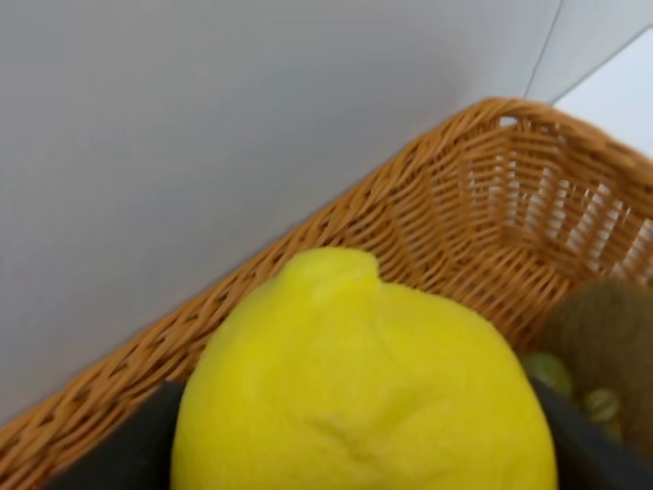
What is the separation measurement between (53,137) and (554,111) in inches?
7.86

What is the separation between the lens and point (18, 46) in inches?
5.00

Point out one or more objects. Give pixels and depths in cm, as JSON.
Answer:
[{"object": "orange basket", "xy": [448, 204], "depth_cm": 26.6}, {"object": "gripped yellow lemon", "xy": [363, 407], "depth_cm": 7.6}]

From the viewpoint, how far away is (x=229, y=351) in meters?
0.084

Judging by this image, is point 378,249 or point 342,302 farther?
point 378,249

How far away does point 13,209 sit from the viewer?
5.89 inches

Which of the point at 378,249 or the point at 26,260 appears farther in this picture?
the point at 378,249

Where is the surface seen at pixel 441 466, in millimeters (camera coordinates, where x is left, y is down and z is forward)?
(-13, 26, 76)

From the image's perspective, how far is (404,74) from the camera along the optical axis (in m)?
0.230

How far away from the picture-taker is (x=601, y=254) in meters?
0.259

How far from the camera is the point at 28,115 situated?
0.137m

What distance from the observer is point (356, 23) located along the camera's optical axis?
0.194 meters

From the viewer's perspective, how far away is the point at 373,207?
0.782 ft

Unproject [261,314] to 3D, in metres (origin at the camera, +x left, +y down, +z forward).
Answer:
(0.010, 0.009, 0.087)

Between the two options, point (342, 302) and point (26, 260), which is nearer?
point (342, 302)

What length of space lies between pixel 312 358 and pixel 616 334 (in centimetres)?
14.1

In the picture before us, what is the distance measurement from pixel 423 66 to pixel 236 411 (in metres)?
0.187
